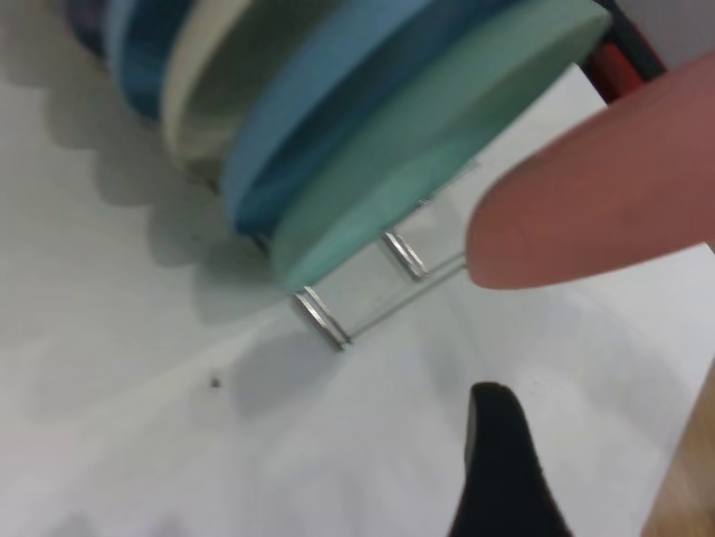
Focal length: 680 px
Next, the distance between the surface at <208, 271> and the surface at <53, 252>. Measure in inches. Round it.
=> around 3 inches
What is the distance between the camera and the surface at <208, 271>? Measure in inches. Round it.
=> around 14 inches
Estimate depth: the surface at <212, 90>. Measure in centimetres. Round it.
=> around 29 centimetres
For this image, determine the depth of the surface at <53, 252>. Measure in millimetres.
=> around 318 millimetres
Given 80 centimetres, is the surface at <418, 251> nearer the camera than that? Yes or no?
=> yes
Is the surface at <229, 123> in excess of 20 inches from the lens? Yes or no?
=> no
